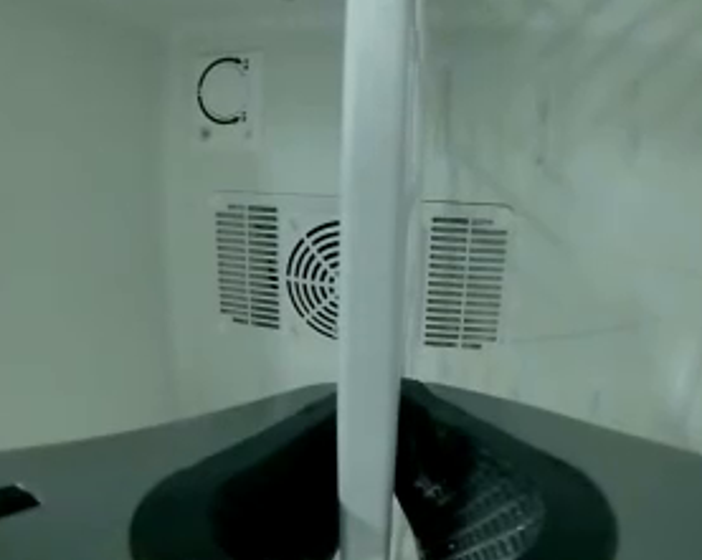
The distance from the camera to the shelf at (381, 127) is 67 mm.
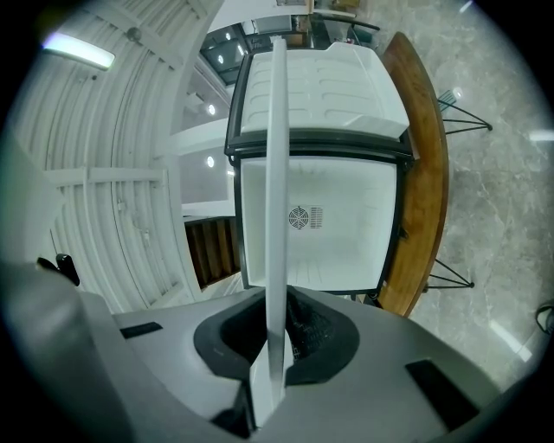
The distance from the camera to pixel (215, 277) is 2386 mm.
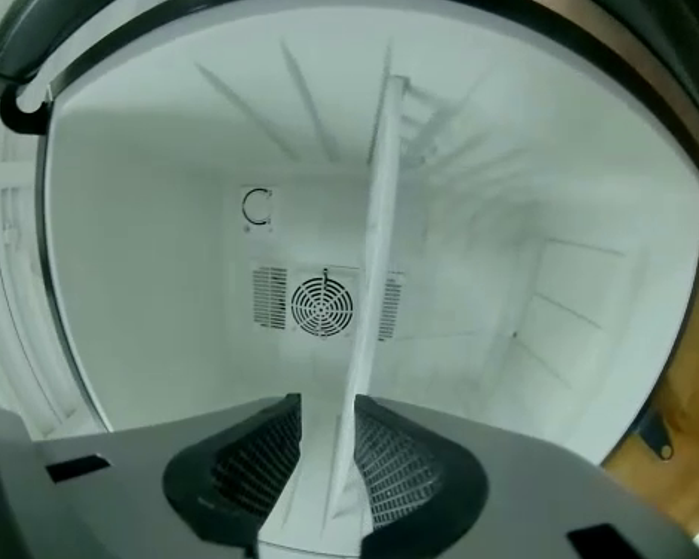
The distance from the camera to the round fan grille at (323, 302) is 280 mm.
